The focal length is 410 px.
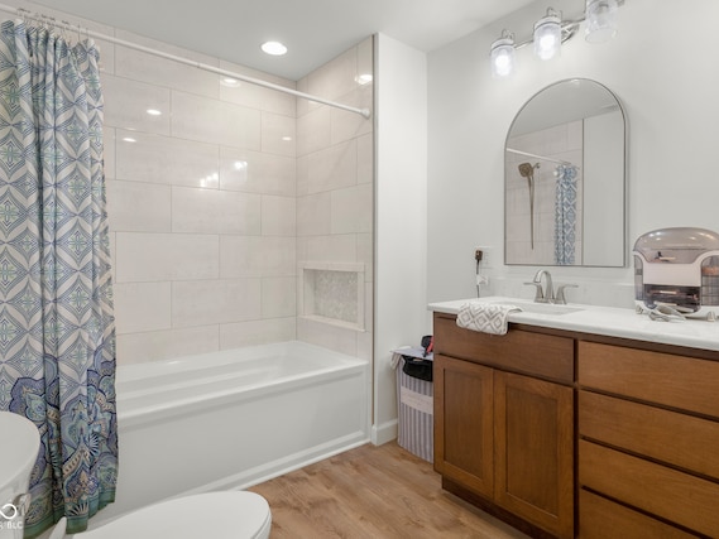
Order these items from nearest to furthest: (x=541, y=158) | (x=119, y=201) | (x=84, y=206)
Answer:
(x=84, y=206) → (x=541, y=158) → (x=119, y=201)

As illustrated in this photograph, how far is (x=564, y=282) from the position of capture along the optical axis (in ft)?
6.94

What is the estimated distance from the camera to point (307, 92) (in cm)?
326

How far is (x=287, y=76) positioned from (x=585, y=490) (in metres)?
3.28

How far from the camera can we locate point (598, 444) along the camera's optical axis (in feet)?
4.78

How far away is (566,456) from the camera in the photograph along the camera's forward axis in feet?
5.05

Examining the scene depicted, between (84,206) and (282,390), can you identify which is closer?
(84,206)

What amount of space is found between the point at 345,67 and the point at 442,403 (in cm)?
232

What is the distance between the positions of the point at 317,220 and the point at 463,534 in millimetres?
2212

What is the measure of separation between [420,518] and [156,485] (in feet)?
4.16

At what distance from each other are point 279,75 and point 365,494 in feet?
9.88

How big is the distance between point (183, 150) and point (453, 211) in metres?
1.87

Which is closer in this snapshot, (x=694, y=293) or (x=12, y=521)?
(x=12, y=521)

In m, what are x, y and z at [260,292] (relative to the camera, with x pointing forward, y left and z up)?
(3.19, 0.76, -0.18)

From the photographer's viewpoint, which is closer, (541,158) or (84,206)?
(84,206)

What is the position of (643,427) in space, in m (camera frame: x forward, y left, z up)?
(1.34, -0.95, -0.53)

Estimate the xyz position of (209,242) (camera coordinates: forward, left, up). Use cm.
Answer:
(295, 107, 19)

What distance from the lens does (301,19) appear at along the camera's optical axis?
8.01ft

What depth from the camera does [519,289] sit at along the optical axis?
2307 mm

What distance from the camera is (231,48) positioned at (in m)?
2.80

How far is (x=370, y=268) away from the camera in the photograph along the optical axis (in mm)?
2679

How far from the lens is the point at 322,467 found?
7.89 ft

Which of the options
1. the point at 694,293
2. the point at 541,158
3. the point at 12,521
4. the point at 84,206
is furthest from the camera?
the point at 541,158
